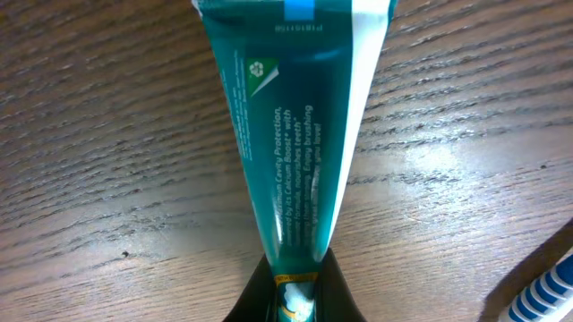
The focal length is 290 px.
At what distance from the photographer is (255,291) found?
2.64 inches

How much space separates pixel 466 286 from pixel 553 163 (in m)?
0.054

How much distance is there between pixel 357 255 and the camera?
9.8 cm

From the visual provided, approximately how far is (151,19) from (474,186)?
93 millimetres

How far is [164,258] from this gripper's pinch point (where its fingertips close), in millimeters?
41

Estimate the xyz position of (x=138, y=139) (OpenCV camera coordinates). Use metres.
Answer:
(-0.038, -0.005, 0.075)

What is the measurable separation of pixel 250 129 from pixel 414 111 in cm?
4.1

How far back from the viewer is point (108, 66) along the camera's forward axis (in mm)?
66

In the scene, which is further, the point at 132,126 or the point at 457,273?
the point at 457,273

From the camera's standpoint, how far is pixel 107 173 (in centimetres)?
8.1

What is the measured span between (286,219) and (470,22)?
5.8cm

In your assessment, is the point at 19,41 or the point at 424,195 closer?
the point at 19,41

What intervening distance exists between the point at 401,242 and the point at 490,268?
0.036 meters

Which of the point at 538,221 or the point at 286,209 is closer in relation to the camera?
the point at 286,209

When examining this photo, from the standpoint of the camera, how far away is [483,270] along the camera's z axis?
10.2 cm

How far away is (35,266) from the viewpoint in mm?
102

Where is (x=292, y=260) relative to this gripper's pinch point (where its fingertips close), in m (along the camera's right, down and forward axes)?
(0.002, -0.010, -0.024)

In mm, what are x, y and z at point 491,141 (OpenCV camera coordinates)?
(54, -5, 75)

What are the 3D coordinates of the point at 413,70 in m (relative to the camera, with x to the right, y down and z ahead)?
(0.029, -0.020, 0.066)

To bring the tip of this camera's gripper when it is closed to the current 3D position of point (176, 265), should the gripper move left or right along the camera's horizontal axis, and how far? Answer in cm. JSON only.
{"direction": "left", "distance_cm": 3.7}

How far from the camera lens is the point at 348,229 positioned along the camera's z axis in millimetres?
91

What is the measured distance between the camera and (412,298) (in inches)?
4.34

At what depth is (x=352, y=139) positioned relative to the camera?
0.064 metres

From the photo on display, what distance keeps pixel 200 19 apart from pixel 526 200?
10.1 centimetres

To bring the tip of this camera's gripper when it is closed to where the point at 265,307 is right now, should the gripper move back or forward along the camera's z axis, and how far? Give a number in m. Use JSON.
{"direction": "back", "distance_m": 0.033}
